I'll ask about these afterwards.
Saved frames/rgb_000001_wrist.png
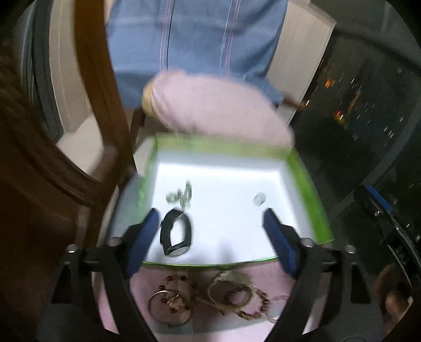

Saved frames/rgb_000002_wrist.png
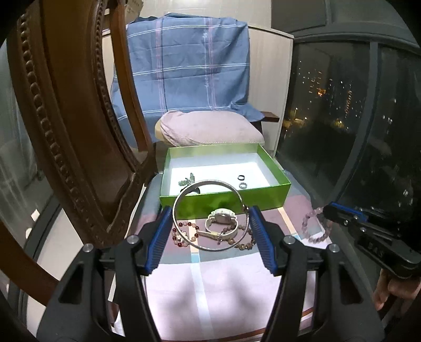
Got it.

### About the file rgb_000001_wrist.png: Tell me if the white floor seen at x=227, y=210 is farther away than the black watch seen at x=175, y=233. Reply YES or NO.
YES

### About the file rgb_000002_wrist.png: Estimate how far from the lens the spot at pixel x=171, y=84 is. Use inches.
36.9 inches

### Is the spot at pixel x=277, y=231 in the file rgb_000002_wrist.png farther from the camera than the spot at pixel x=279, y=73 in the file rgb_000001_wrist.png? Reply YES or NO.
NO

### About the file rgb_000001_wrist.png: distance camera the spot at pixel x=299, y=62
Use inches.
29.4 inches

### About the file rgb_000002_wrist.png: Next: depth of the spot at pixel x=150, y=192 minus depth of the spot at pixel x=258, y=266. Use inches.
4.7 inches

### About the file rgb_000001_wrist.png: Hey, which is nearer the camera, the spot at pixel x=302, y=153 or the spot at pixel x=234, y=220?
the spot at pixel x=234, y=220

